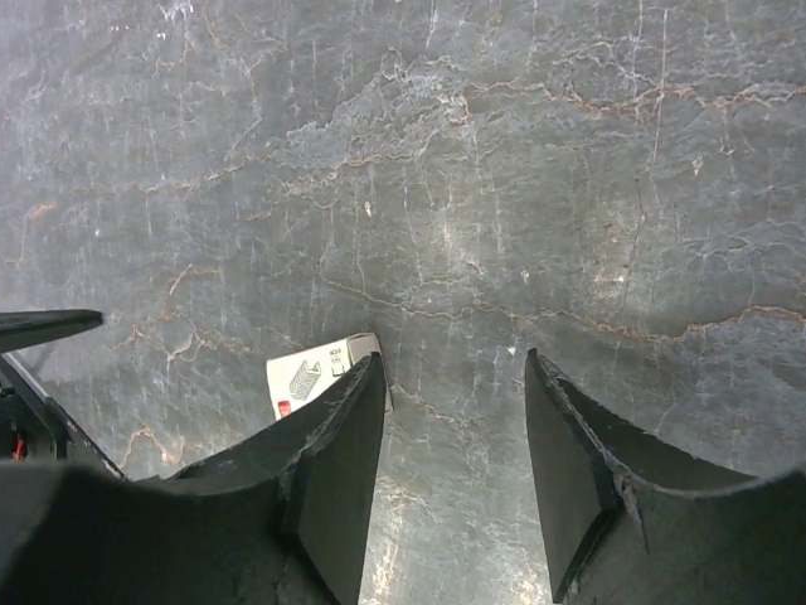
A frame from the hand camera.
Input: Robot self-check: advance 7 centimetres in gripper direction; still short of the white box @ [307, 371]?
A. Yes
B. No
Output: B
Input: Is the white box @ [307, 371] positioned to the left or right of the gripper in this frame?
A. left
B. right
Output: A
